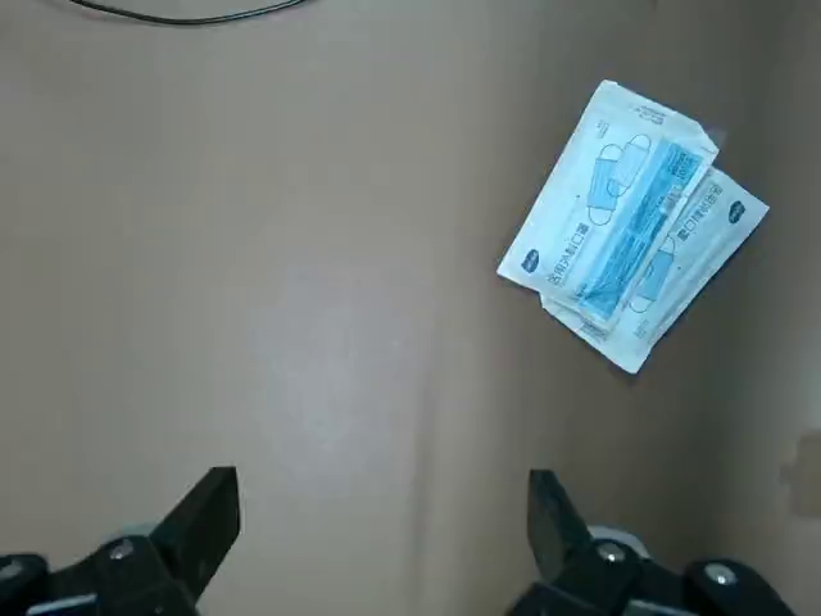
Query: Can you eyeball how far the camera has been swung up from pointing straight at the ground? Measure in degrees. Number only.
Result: 6
